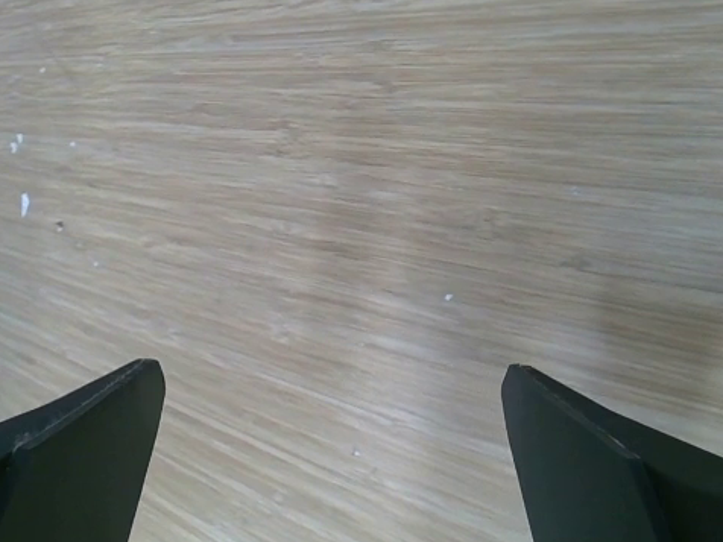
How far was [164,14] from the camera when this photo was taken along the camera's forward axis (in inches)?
12.44

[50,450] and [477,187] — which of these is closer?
[50,450]

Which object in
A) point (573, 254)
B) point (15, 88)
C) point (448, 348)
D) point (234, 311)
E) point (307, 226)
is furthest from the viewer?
point (15, 88)

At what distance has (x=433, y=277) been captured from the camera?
235mm

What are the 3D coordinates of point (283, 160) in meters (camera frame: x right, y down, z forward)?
(-0.036, -0.050, 0.275)

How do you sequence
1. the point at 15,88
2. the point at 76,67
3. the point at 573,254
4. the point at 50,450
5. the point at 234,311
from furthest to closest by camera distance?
the point at 15,88
the point at 76,67
the point at 234,311
the point at 573,254
the point at 50,450

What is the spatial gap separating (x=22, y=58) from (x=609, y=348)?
406 mm

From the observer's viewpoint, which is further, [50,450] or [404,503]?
[404,503]

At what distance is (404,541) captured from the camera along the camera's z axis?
24.5 cm

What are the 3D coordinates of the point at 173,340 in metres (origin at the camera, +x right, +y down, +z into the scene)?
(-0.103, 0.039, 0.322)

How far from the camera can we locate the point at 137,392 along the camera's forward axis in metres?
0.130

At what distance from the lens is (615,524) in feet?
0.293

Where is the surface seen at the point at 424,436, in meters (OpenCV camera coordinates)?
(0.025, 0.067, 0.239)

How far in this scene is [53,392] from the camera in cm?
39.3

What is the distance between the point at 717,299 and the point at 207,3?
26.0cm

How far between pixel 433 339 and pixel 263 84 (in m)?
0.143

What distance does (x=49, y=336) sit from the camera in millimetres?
393

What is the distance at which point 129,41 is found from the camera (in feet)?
1.092

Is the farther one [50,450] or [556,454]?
[556,454]

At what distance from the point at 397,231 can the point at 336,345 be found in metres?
0.058

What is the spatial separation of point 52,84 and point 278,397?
0.259m

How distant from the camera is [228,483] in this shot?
30.2 centimetres

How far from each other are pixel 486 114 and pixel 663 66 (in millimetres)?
58
